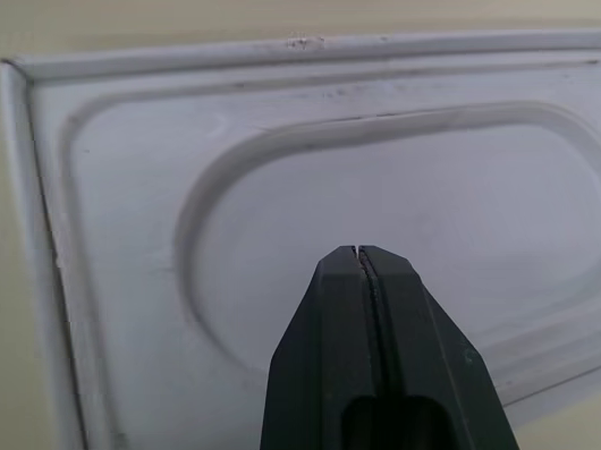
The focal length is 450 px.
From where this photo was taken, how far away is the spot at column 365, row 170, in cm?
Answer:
11.4 centimetres.
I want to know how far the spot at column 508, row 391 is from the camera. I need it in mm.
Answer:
105 millimetres.
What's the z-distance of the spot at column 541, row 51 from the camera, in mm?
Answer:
143 millimetres.
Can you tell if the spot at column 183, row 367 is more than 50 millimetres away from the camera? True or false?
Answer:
True.
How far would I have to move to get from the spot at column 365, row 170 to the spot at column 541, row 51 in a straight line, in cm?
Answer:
8.2 centimetres.
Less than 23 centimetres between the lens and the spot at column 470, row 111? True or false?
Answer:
True.
